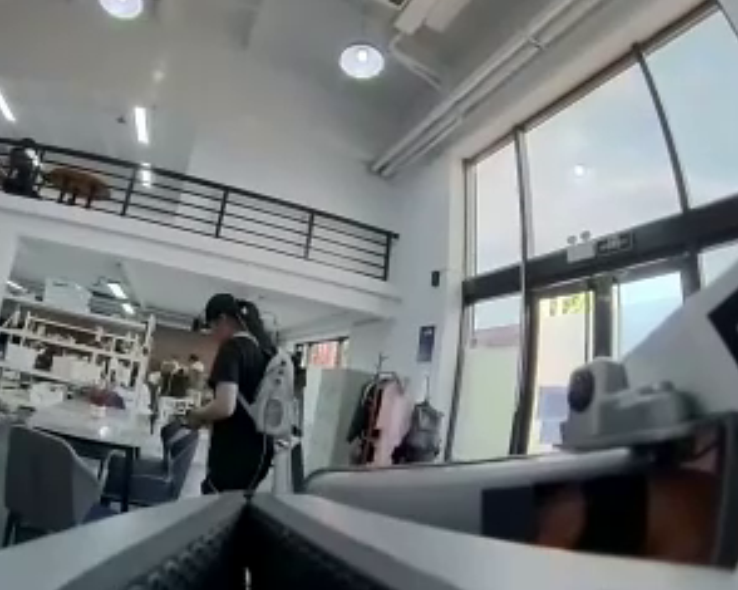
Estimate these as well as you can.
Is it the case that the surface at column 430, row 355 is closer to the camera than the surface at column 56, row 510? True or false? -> false
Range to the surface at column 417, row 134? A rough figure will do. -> roughly 5.1 m
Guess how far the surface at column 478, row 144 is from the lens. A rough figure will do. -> roughly 4.8 m
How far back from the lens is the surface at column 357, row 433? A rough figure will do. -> roughly 4.4 m
